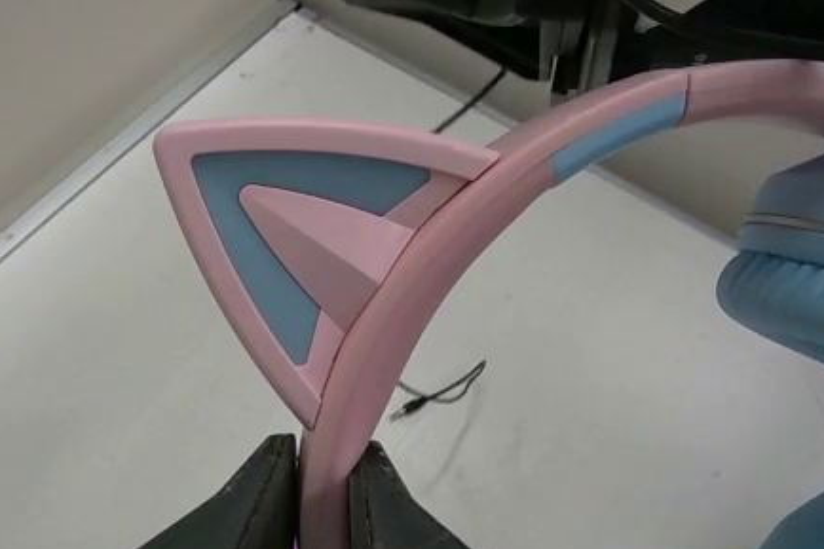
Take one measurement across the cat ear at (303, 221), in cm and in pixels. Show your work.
Actual size ≈ 4.5 cm
Edges: (166, 127), (383, 277)
Size in the image = √((383 - 166)² + (277 - 127)²) = 264 px
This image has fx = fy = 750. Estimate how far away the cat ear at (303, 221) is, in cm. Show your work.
Distance = focal length · actual size / size in the image = 750 · 4.5 / 264 = 12.8 cm
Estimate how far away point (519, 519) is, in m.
0.584
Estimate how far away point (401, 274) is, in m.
0.129
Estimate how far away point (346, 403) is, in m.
0.129
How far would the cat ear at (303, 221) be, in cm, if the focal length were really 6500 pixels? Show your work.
Distance = focal length · actual size / size in the image = 6500 · 4.5 / 264 = 110.8 cm
